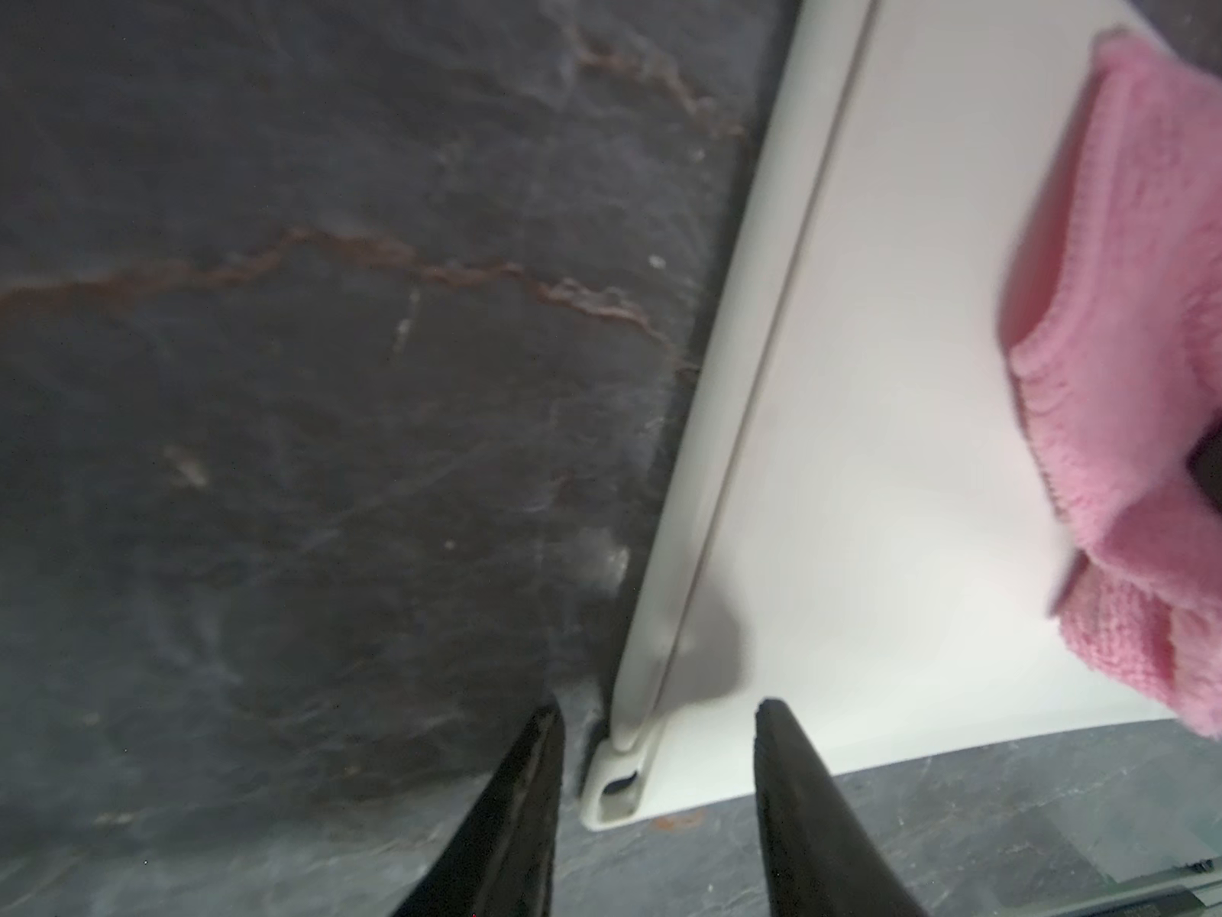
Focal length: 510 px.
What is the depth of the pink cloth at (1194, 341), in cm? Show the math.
Physical size ≈ 13.0 cm
Edge pixels: (1194, 69), (1194, 729)
Size in the image = 729 - 69 = 660 px
Distance = focal length × physical size / size in the image = 510 × 13.0 / 660 = 10.0 cm
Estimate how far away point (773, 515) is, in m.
0.094
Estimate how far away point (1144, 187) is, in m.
0.089
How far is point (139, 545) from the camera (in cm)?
6.3
